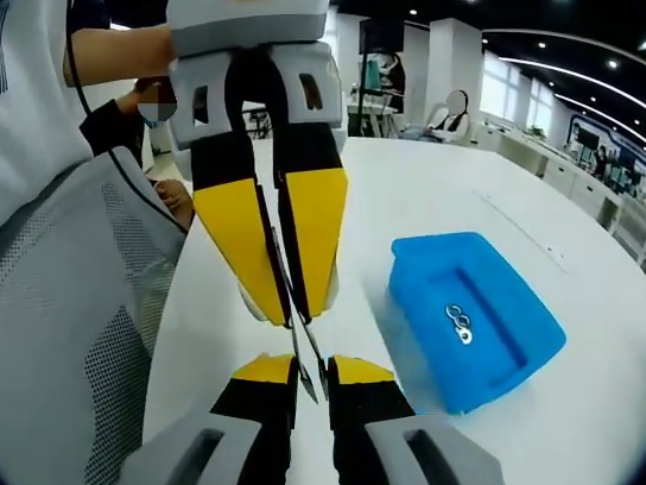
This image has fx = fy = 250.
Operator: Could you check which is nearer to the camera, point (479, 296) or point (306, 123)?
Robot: point (306, 123)
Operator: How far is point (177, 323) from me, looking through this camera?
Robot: 0.199 m
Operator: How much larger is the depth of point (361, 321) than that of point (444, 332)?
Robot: 0.063 m
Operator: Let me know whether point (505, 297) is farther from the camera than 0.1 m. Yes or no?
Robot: yes
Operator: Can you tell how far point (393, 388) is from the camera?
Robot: 0.075 m
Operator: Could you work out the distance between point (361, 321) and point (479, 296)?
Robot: 0.141 m
